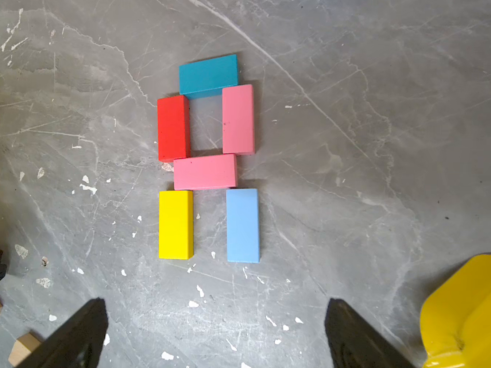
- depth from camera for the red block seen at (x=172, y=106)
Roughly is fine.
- Maybe 0.25 meters.
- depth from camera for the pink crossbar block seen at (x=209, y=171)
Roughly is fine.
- Maybe 0.23 meters.
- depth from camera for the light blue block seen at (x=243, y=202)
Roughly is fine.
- Maybe 0.22 meters.
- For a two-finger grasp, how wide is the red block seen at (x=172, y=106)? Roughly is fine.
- 0.03 meters, roughly.
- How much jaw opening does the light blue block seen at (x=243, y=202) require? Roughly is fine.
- About 0.03 meters, judging by the image.
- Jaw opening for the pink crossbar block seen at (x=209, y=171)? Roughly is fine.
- I'd estimate 0.03 meters.
